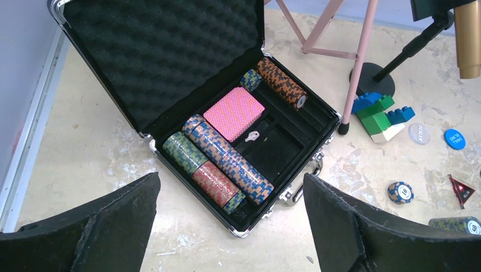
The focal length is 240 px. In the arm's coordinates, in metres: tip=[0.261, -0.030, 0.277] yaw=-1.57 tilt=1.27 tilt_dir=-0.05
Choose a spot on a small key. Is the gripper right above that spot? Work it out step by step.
Small key: at (253, 136)
Where the gripper would land: (207, 220)
Gap right in the picture ≈ 0.073 m
Gap up in the picture ≈ 0.148 m
Picture right, in the arm's axes = (cos(yaw), sin(yaw)) = (cos(-1.57), sin(-1.57)) = (0.001, -1.000)
Picture up, in the arm's axes = (-sin(yaw), cos(yaw)) = (1.000, 0.001)
Move = gap right × picture right + gap up × picture up = 0.073 × (0.001, -1.000) + 0.148 × (1.000, 0.001) = (0.148, -0.073) m
Goal = tip + move = (0.261, -0.030) + (0.148, -0.073) = (0.409, -0.103) m
Distance to move = √(0.148² + (-0.073)²) = 0.165 m
Lined up (within 0.02 m)? 0.165 ≥ 0.02, so no
